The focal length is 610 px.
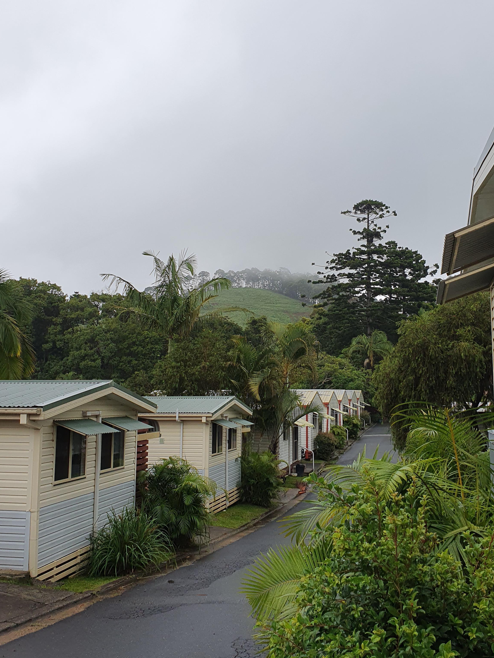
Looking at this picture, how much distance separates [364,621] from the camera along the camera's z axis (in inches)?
132

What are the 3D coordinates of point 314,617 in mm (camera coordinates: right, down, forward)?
(389, 1659, 3473)

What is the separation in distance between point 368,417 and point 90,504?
54.5m

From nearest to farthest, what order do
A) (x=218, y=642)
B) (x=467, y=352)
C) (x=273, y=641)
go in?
(x=273, y=641) → (x=218, y=642) → (x=467, y=352)

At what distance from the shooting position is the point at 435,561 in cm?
356

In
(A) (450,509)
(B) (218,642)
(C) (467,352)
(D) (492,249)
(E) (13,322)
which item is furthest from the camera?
(C) (467,352)

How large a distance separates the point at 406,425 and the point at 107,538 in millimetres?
7348

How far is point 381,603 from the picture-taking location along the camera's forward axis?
3382mm

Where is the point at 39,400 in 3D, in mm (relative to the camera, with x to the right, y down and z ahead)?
(-3585, 1239, 10589)

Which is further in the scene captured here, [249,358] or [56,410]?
[249,358]

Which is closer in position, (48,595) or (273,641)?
(273,641)

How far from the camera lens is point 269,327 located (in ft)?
91.1

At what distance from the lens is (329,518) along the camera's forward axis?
5278mm

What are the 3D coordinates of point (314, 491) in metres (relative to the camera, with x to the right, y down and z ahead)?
(0.52, 1.25, 4.64)

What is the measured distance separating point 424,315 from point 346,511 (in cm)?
2457

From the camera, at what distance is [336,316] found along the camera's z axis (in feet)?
209

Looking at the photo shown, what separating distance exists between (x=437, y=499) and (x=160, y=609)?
21.8 feet

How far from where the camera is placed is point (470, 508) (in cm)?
472

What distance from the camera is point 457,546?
14.1 ft

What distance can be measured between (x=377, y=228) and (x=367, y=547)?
6582 centimetres

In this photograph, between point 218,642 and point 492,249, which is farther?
point 218,642

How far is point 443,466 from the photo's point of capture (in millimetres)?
5426

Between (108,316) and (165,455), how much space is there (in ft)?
123
